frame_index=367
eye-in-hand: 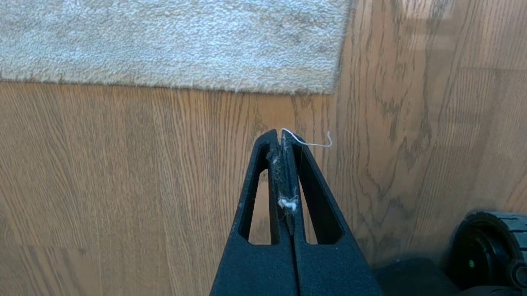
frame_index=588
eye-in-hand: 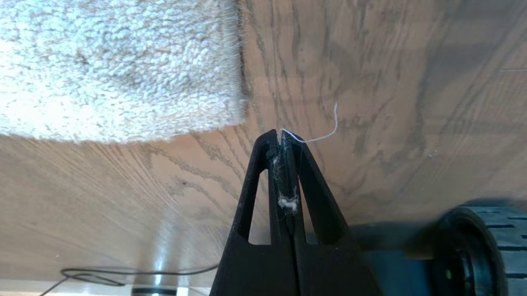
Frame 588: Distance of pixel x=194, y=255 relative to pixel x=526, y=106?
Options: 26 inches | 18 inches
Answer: 26 inches
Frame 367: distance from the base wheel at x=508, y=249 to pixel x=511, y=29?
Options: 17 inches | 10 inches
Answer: 10 inches
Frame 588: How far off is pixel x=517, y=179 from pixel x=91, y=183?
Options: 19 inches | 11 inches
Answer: 19 inches
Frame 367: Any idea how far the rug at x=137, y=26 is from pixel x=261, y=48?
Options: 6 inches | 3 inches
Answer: 6 inches
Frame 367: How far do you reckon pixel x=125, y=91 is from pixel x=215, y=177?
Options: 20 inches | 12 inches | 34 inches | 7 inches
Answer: 7 inches
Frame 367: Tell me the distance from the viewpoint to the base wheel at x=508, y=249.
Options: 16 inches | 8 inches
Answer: 16 inches
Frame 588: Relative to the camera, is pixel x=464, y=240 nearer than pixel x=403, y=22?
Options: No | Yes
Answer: No
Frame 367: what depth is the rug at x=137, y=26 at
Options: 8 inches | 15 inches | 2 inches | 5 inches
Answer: 15 inches
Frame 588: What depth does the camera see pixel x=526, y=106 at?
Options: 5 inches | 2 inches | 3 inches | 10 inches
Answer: 10 inches
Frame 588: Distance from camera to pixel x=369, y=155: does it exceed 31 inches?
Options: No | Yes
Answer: No
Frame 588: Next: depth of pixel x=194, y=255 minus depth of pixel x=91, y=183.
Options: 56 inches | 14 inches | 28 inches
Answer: 14 inches
